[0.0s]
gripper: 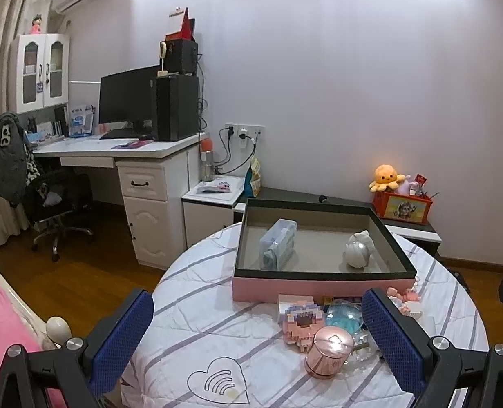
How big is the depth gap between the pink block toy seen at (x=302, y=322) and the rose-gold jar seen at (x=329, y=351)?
approximately 6.3 cm

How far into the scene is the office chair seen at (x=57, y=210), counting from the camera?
approximately 134.8 cm

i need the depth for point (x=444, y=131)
approximately 118.3 cm

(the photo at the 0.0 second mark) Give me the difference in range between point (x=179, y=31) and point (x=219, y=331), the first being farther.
approximately 81.7 cm

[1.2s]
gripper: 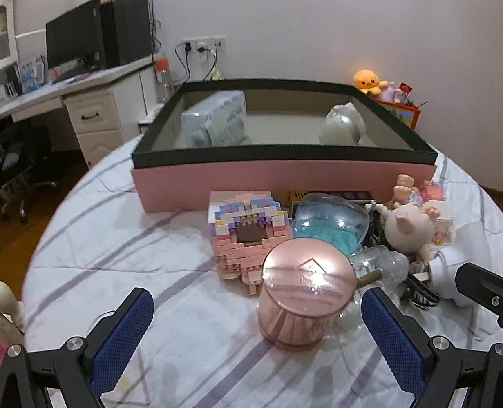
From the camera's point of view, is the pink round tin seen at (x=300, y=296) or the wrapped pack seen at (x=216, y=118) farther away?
the wrapped pack

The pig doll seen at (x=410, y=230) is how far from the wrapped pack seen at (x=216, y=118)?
approximately 19.8 cm

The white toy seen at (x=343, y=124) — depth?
approximately 26.3 cm

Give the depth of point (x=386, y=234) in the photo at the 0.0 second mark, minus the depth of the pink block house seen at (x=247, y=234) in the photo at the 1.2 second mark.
27.2 cm

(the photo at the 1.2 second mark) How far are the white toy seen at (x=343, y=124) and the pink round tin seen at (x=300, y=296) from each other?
approximately 22.3 cm

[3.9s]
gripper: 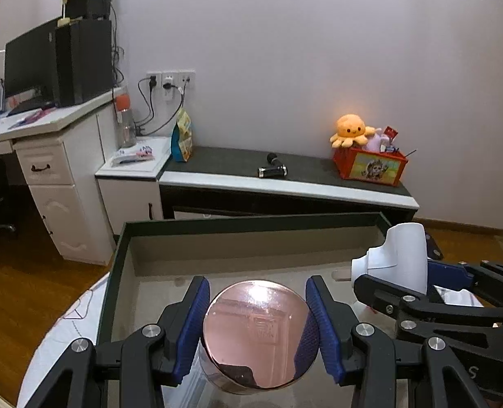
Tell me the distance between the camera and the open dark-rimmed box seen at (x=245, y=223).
approximately 24.4 cm

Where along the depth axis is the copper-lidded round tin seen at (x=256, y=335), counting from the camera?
approximately 8.0 cm

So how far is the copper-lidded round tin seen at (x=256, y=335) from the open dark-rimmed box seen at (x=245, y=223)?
approximately 16.6 cm

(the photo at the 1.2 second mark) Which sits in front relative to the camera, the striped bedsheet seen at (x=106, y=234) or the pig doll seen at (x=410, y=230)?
the pig doll

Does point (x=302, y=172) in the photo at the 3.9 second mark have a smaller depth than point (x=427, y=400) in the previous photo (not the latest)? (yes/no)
no

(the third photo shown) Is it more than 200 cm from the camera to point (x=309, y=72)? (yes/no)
no

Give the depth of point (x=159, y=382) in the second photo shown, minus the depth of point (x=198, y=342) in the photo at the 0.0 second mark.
-16.2 cm

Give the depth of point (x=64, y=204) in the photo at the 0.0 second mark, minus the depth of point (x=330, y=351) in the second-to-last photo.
126.3 cm

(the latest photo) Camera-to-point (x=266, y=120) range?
approximately 118.0 cm

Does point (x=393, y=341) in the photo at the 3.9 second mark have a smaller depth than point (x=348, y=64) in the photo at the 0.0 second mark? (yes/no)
yes

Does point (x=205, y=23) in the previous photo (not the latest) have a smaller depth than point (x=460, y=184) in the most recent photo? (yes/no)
yes

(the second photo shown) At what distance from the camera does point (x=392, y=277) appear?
approximately 13.9 cm

